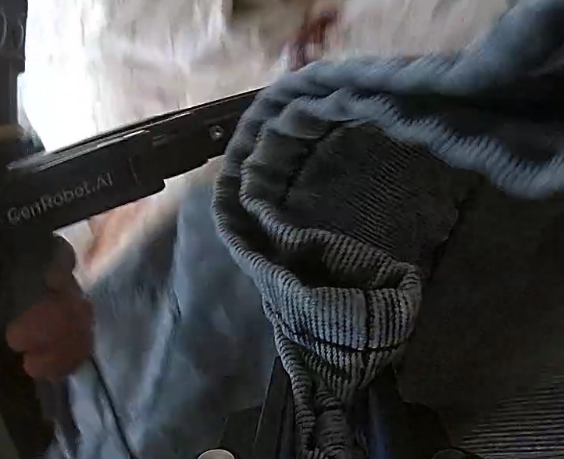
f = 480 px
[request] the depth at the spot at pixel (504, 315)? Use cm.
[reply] 15.2 centimetres
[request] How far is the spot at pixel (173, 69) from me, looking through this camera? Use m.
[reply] 0.454 metres
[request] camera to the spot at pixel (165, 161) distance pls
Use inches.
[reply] 5.7 inches
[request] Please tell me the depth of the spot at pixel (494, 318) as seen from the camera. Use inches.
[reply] 6.1 inches
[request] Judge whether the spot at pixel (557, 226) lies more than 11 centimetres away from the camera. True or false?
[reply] true
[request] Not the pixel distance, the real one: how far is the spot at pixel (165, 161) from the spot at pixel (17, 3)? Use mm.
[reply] 95 millimetres
